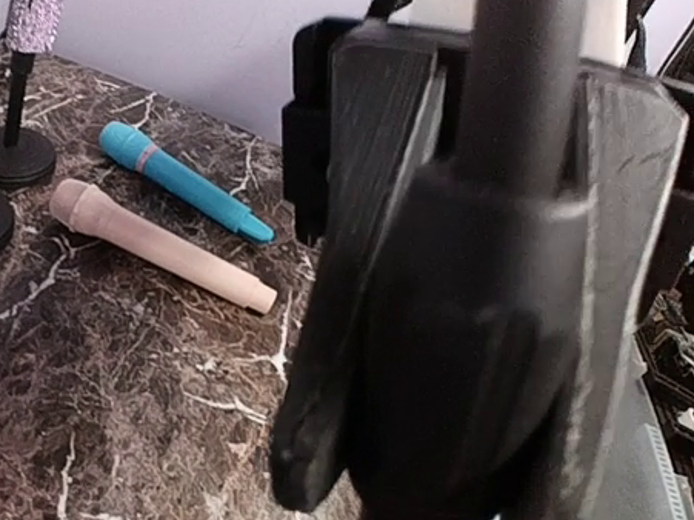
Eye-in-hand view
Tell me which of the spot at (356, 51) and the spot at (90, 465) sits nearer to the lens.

The spot at (356, 51).

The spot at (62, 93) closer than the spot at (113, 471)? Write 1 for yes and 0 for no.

0

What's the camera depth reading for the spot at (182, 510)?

31.8 cm.

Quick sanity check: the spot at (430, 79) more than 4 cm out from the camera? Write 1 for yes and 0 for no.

1

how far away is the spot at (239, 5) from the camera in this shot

74.6 cm.

